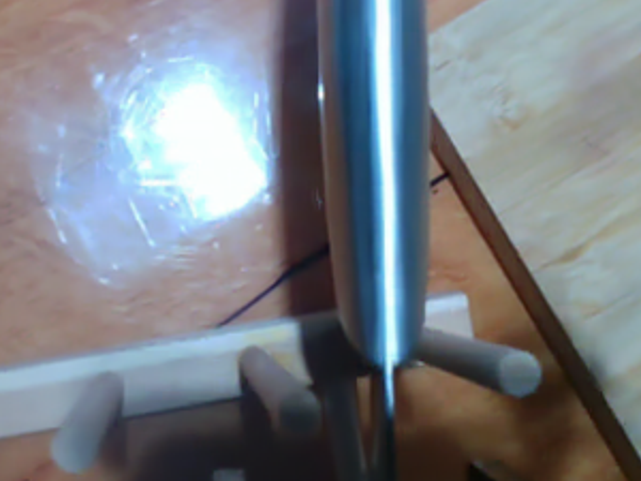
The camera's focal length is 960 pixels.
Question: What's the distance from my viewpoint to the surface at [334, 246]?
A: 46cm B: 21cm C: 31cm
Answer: B

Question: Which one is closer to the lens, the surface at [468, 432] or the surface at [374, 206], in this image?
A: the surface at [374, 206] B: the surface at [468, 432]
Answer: A

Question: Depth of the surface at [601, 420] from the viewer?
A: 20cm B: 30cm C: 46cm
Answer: B

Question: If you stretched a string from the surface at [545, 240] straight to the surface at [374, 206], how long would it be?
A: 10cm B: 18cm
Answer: A

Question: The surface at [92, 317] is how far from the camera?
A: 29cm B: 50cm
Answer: A

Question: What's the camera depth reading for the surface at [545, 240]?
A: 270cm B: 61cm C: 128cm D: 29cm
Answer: D

